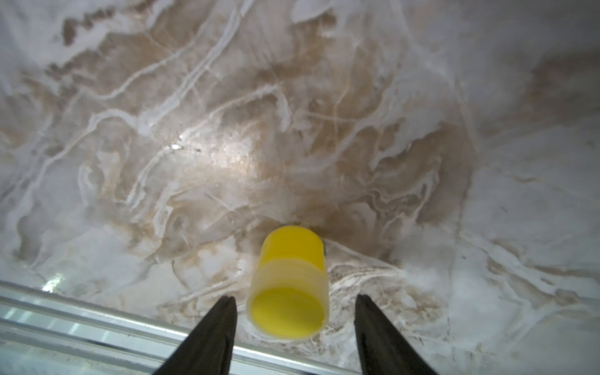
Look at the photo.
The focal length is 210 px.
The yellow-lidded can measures 3.1 cm across.
